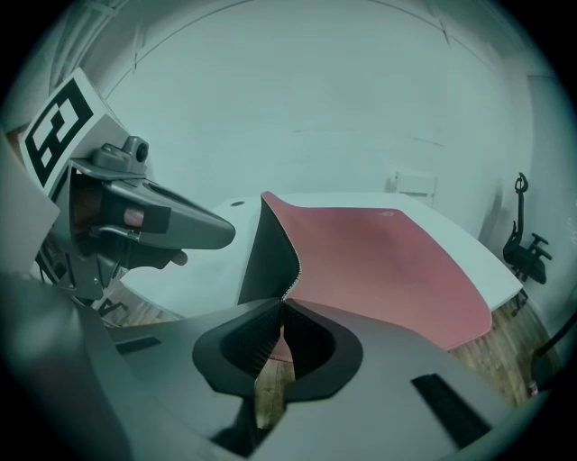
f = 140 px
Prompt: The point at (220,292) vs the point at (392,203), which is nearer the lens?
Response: the point at (220,292)

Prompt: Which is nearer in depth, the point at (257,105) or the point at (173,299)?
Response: the point at (173,299)

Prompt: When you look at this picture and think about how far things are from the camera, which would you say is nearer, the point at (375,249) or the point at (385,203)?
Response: the point at (375,249)

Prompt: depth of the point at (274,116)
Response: 58.1 cm

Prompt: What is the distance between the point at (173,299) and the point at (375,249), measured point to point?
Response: 35.4 cm

